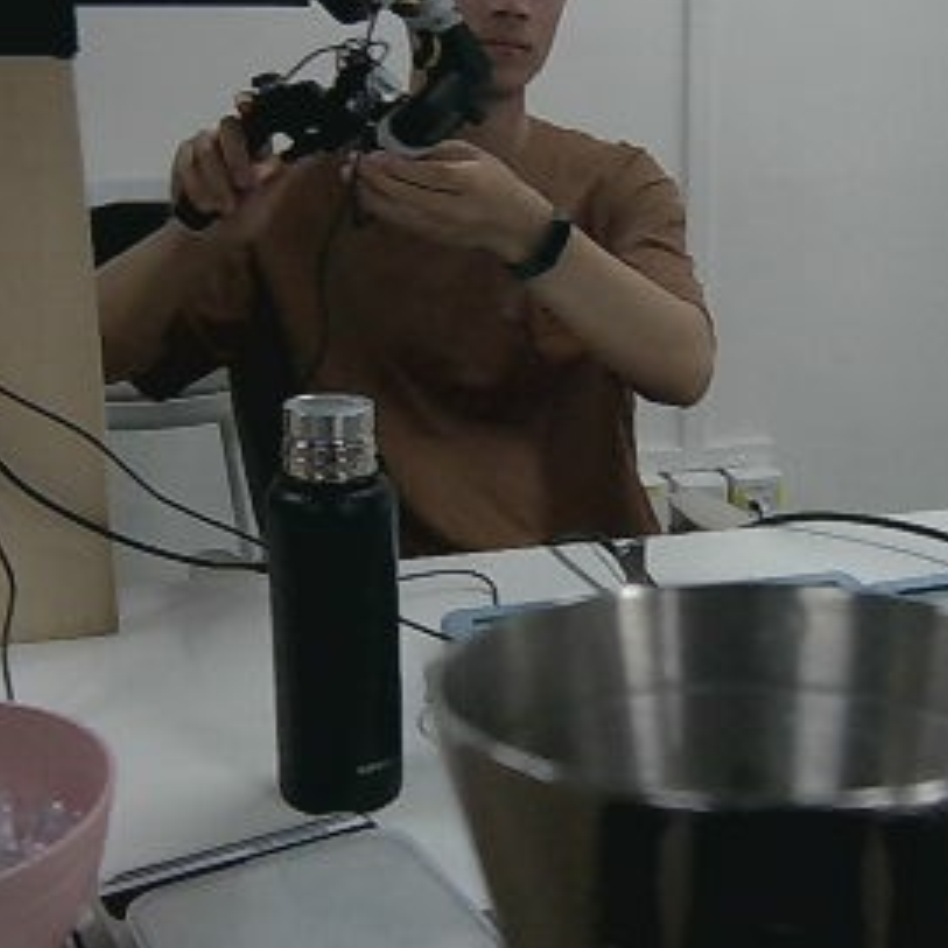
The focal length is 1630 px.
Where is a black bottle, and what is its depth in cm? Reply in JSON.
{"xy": [334, 505], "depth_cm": 84.6}
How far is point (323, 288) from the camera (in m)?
1.450
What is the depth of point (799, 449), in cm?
264.7
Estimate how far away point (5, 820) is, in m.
0.777
